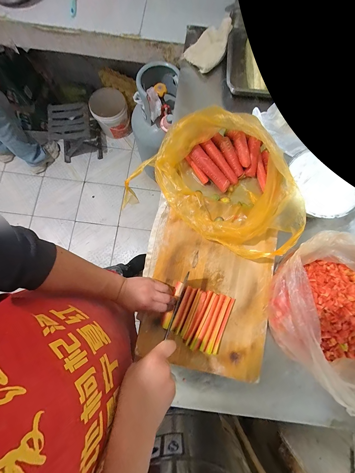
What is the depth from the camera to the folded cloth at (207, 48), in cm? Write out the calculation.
Edges: (187, 62), (231, 18)
Physical size parallel to the image plane ≈ 20.2 cm
Apparent size = √((231 − 187)² + (62 − 18)²) = 62 px
Focal length ≈ 190 px
Depth = focal length × physical size / apparent size = 190 × 20.2 / 62 = 61.9 cm
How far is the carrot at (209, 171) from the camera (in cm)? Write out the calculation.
Edges: (192, 149), (227, 190)
Physical size parallel to the image plane ≈ 15.6 cm
Apparent size = √((227 − 192)² + (190 − 149)²) = 54 px
Depth = focal length × physical size / apparent size = 190 × 15.6 / 54 = 54.9 cm
